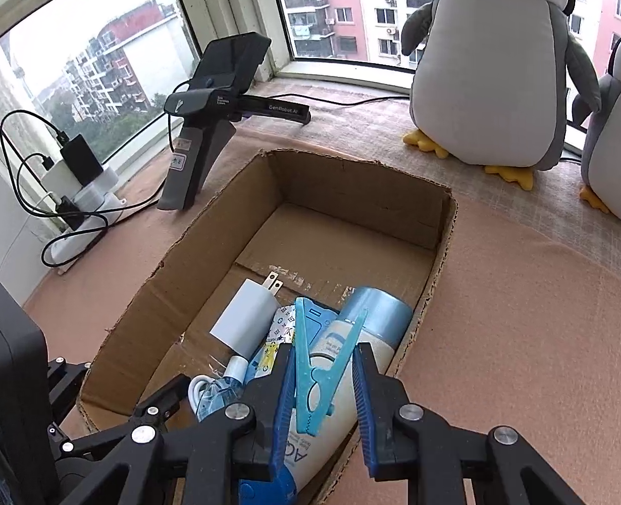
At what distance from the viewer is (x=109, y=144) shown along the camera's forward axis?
41.2 centimetres

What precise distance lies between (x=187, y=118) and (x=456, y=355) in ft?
1.079

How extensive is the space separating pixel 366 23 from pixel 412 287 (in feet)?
1.335

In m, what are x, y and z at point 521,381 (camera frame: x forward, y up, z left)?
(0.163, -0.086, -0.144)

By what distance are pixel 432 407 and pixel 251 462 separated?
0.150 metres

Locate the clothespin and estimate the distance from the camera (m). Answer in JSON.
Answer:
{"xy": [325, 385], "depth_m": 0.111}

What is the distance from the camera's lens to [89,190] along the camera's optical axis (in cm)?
31.9

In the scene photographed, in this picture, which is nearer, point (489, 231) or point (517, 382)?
point (517, 382)

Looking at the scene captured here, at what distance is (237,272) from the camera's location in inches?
10.21

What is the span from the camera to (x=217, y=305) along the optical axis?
244 mm

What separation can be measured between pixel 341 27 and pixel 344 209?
358 millimetres

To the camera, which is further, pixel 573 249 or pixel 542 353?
pixel 573 249

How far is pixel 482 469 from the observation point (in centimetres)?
5.7

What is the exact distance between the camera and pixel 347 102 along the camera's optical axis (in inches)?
16.17

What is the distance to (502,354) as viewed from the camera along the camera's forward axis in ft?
0.586

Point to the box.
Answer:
[438,244]

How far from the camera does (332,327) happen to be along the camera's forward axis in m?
0.185

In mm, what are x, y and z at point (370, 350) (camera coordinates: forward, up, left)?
(111, -36, -22)
